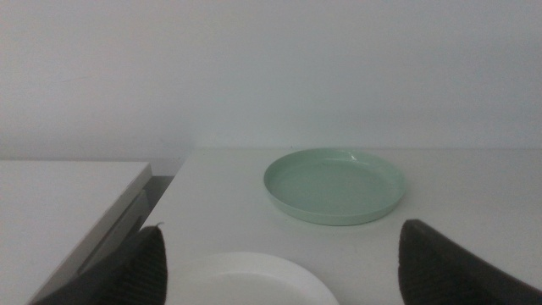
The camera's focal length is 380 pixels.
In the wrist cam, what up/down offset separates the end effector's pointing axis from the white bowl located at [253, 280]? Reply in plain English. For the arm to point straight at the white bowl located at [253, 280], its up/down shift in the gripper's own frame is 179 mm down.
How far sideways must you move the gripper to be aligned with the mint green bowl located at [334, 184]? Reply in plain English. The TCP must translate sideways to align with the mint green bowl located at [334, 184], by 88 mm right.
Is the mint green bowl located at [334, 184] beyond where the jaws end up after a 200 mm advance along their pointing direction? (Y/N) Y
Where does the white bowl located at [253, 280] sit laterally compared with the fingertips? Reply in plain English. To line the gripper up with the white bowl located at [253, 280], it needs to move 20 mm left.
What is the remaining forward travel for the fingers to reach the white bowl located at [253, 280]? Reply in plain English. Ignoring sideways offset, the white bowl located at [253, 280] is ahead of the fingertips along the gripper's pointing direction by 208 mm.
